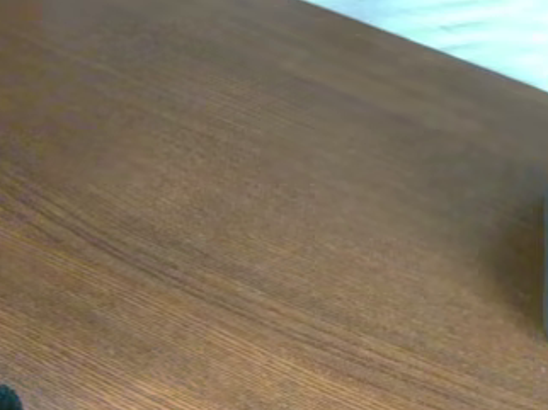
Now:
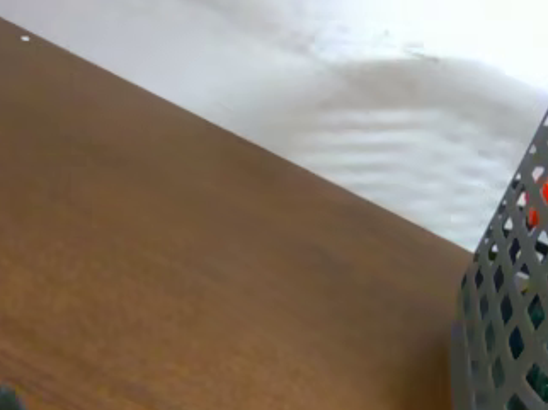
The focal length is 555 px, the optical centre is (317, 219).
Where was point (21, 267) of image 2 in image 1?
[137, 171]
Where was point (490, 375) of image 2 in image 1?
out of view
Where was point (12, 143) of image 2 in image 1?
[114, 53]
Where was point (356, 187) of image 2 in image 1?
[450, 48]
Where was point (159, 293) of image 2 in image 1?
[257, 182]
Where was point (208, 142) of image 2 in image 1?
[294, 19]
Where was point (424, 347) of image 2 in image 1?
[518, 212]
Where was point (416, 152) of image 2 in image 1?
[514, 0]
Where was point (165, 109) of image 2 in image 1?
out of view
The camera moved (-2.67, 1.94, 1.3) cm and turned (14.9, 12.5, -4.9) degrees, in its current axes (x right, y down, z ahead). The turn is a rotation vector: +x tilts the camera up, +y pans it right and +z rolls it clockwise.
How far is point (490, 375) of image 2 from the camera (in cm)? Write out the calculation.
Match in image 1: out of view, so can't triangulate
Depth by eye ≈ 33.1 cm
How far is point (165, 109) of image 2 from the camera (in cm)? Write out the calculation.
Match in image 1: out of view, so can't triangulate
Depth by eye ≈ 61.4 cm
